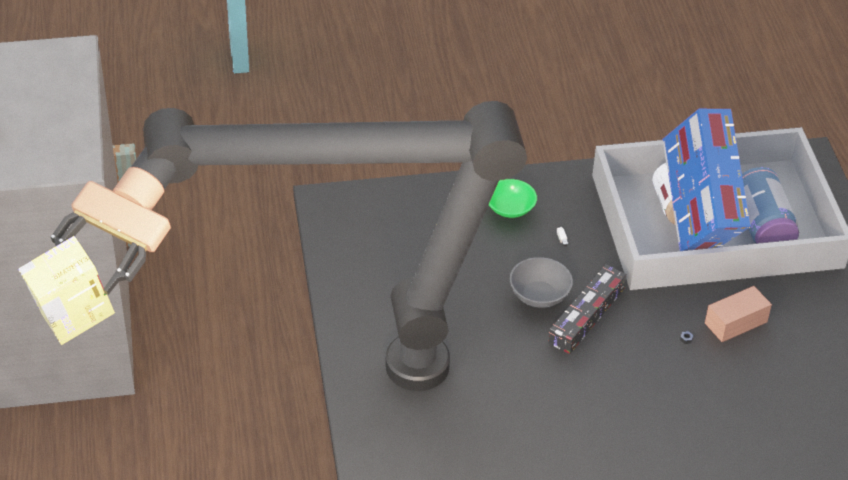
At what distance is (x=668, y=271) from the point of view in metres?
3.12

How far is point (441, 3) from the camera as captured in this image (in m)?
5.21

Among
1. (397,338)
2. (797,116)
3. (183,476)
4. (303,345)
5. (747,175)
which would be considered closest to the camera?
(397,338)

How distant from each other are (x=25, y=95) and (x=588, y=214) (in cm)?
131.9

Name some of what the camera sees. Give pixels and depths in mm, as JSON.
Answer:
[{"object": "block", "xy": [738, 313], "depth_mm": 3048}, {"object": "jar", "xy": [768, 207], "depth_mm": 3177}]

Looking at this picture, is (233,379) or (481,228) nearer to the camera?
(481,228)

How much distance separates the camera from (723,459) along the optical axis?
2.88 meters

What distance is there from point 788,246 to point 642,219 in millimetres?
283

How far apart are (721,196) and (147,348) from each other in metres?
1.71

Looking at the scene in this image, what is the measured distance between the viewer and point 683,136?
3.14m

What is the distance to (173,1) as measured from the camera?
5.19 m

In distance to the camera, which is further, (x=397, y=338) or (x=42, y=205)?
(x=42, y=205)

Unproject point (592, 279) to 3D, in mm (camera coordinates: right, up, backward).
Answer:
(296, -69, -3107)

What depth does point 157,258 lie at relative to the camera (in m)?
4.45

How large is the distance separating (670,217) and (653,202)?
0.260 ft

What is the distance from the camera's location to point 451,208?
107.32 inches

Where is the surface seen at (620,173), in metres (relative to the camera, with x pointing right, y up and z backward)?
(0.372, 0.126, -3.344)

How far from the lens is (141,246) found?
8.956ft
